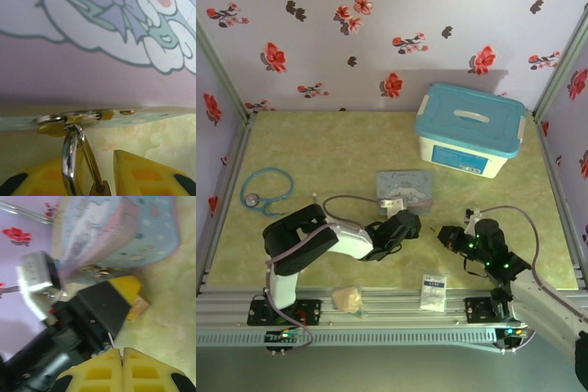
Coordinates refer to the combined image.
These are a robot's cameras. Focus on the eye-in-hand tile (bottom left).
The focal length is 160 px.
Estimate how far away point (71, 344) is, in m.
0.13
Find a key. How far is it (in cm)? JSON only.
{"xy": [110, 339], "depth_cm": 15.5}
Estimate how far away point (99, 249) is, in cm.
15.0
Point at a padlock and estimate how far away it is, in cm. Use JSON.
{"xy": [137, 308], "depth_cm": 18.4}
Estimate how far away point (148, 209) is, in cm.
14.1
